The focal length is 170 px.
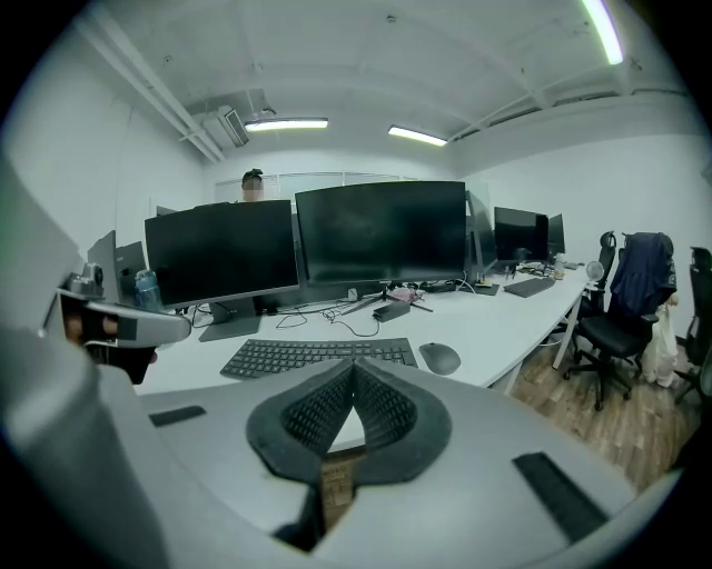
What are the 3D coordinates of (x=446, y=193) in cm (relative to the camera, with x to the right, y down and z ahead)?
(31.5, -29.7, 50.8)

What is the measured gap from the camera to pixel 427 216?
540 mm

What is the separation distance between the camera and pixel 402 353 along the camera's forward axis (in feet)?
1.09

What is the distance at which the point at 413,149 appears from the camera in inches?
118.00

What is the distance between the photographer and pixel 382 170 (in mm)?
2956

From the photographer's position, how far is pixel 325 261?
62.4 centimetres

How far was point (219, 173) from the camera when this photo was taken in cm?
221.9

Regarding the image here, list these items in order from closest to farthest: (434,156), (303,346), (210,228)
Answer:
(303,346), (210,228), (434,156)

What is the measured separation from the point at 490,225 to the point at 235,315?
4.389 ft

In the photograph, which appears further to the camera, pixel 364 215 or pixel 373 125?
pixel 373 125

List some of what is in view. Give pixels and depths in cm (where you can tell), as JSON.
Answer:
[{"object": "office chair", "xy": [623, 301]}, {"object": "mouse", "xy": [439, 357], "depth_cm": 30.4}]

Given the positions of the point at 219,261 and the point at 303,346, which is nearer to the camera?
the point at 303,346

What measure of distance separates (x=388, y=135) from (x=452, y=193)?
11.644 feet

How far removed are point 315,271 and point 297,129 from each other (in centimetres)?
339.8

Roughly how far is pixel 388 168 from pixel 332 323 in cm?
347.1

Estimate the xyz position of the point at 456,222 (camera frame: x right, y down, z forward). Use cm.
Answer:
(36.1, -20.3, 53.6)

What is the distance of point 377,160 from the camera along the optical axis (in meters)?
2.90

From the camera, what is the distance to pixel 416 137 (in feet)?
7.44
